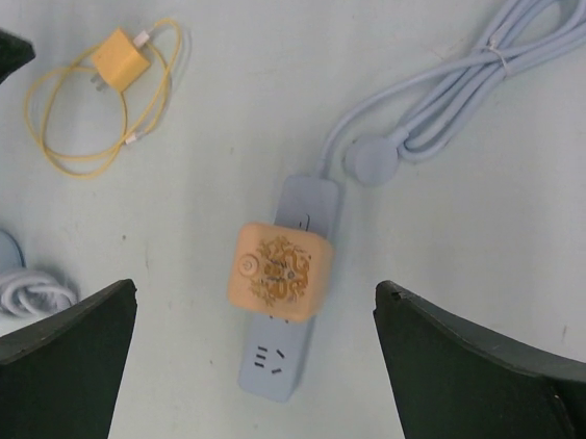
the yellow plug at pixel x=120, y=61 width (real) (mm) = 43
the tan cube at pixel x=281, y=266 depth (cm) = 25.5
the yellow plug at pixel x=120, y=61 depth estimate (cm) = 37.8
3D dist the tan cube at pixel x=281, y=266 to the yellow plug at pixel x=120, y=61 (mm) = 263
